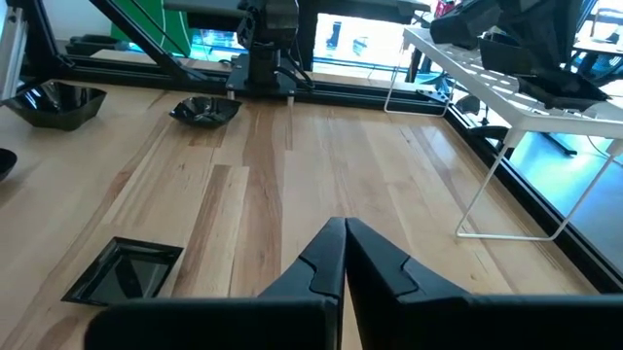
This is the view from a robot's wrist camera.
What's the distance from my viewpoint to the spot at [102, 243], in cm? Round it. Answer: 28 cm
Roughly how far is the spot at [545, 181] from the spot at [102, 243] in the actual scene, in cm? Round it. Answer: 265 cm
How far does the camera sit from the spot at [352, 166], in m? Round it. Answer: 0.44 m
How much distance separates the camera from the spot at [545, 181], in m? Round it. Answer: 2.22 m
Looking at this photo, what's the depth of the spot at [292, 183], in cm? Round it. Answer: 39 cm
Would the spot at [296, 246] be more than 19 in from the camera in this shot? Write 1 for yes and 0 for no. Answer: 0
